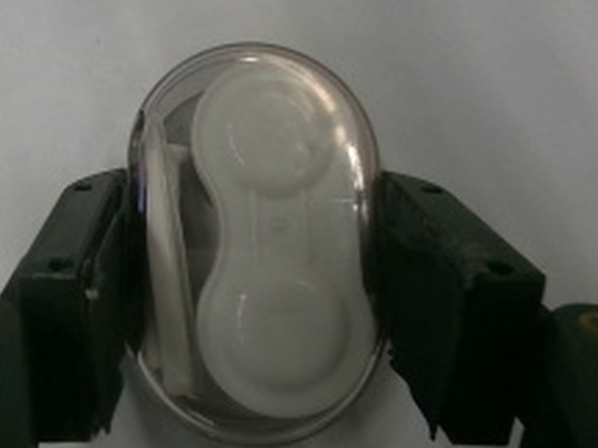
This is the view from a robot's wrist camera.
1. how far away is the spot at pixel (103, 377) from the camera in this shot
7.2 centimetres
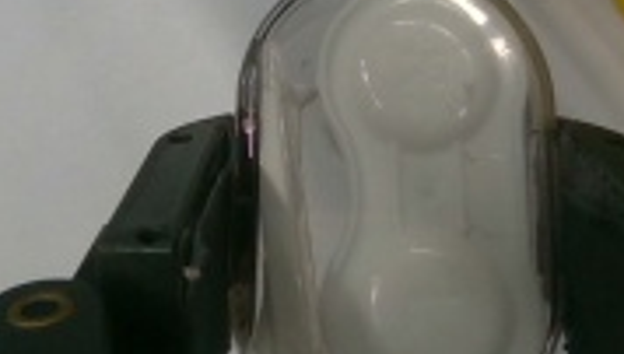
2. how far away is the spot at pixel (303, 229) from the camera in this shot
8.1 centimetres
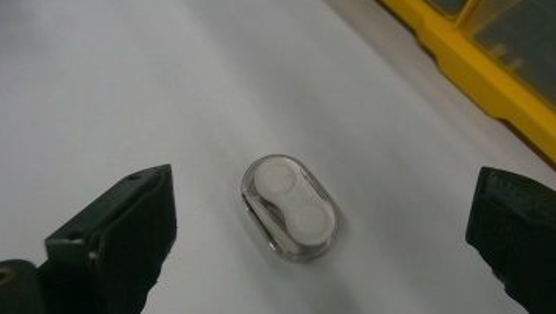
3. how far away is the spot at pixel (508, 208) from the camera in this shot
7.5 centimetres
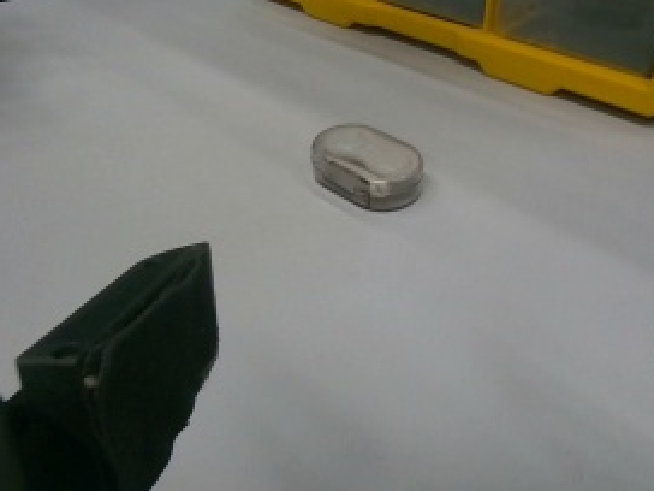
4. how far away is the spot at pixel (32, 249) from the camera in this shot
26.0 centimetres
